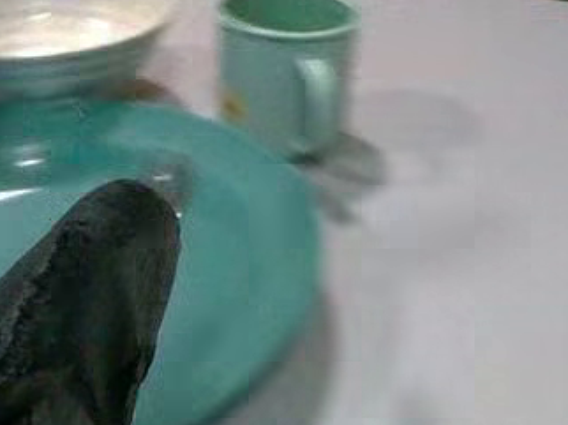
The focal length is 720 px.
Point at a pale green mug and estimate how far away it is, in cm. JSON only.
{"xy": [290, 69], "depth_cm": 36.2}
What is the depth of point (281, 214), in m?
0.307
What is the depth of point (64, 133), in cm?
35.3
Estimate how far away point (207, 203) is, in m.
0.329
